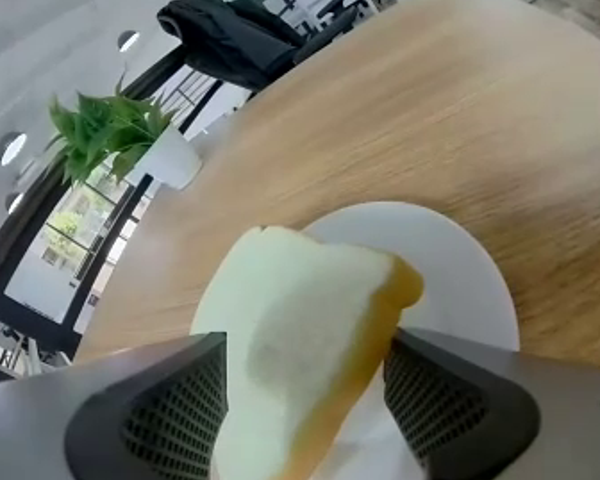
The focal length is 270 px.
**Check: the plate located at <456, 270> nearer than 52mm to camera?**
Nope

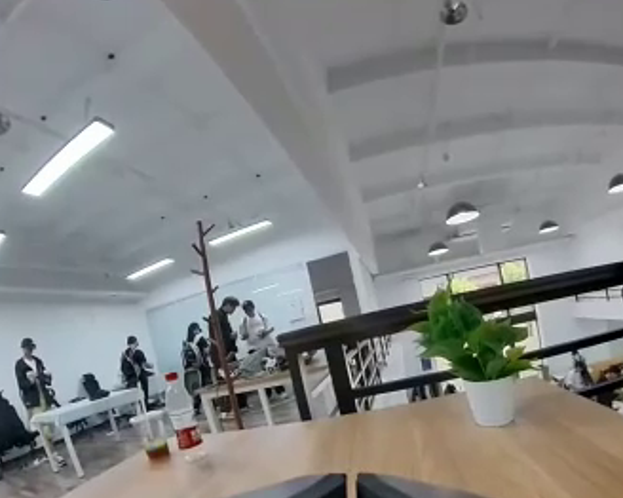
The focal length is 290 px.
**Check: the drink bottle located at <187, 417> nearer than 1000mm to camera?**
Yep

